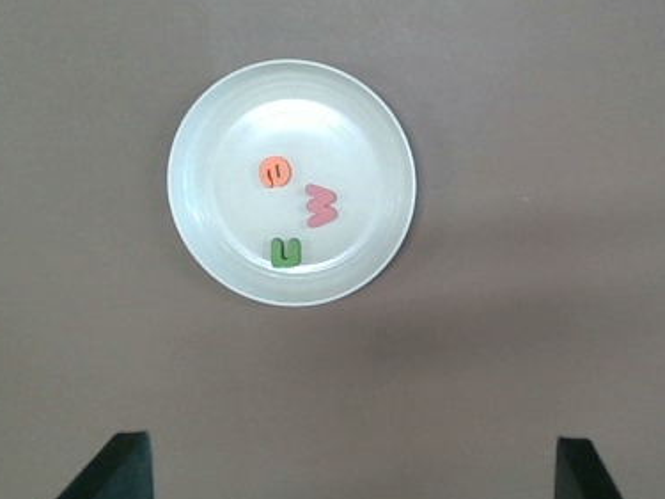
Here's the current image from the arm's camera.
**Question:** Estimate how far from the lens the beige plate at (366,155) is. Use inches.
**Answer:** 22.1 inches

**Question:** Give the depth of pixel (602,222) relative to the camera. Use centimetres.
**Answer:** 55.3 centimetres

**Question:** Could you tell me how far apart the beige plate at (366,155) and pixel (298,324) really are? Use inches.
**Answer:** 6.2 inches

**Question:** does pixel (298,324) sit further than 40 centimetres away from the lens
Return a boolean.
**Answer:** true

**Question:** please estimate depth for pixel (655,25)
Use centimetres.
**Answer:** 51.6 centimetres

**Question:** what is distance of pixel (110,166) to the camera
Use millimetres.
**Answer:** 593 millimetres

